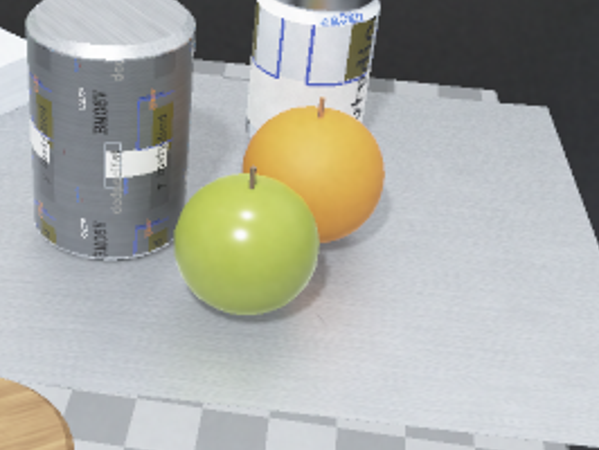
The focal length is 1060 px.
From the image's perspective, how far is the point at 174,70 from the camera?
44.4cm

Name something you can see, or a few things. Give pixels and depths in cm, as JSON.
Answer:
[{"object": "jar", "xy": [314, 32], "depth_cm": 53.0}, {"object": "can", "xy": [109, 118], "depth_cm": 43.9}]

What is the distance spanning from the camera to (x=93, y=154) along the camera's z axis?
0.45m

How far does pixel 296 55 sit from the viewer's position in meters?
0.54

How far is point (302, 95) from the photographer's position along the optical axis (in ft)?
1.80

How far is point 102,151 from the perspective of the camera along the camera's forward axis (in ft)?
1.47

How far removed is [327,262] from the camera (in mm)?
505

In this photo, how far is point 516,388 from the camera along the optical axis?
448 mm
